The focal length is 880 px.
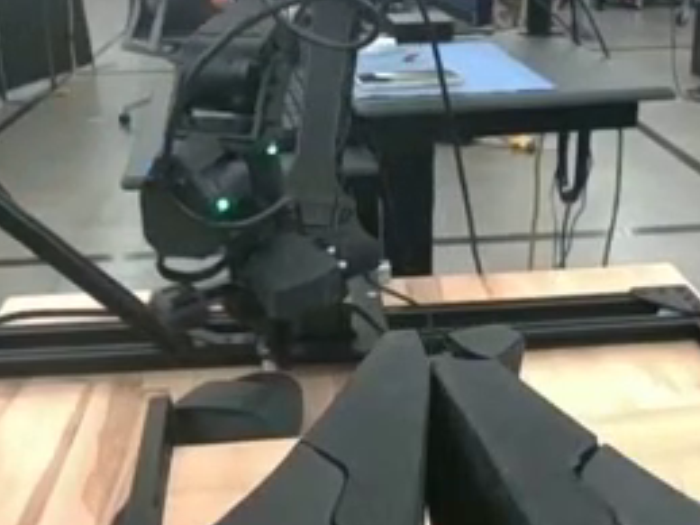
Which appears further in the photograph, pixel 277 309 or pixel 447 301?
pixel 447 301

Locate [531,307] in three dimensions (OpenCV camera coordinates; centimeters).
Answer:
(18.7, 4.5, 91.6)

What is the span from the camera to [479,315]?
0.908 metres

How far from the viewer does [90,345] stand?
87.6 cm

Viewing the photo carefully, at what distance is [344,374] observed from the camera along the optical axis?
0.831 meters

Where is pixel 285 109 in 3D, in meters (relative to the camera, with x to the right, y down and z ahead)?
(-0.049, -0.115, 0.653)

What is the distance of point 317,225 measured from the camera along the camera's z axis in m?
0.707

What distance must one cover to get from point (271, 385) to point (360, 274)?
13.1 centimetres

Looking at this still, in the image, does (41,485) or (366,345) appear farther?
(366,345)

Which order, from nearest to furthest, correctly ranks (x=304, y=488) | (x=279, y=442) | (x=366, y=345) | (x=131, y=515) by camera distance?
(x=304, y=488) < (x=131, y=515) < (x=279, y=442) < (x=366, y=345)

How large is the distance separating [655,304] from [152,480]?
530mm

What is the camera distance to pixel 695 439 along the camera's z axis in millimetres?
705

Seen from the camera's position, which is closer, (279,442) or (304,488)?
(304,488)

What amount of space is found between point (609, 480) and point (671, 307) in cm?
88.4

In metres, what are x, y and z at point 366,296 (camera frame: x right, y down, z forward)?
(0.016, 0.033, 0.873)

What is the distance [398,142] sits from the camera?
4.130 ft

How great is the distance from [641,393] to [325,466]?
77.0 centimetres

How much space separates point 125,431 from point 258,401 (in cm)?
11.6

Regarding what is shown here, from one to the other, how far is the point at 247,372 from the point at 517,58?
0.863m

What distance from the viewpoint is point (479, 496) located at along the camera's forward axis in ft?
0.258

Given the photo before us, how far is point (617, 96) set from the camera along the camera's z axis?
126.7 cm

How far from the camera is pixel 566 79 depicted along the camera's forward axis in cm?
133.5

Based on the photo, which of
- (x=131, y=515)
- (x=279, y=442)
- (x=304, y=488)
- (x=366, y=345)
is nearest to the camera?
(x=304, y=488)
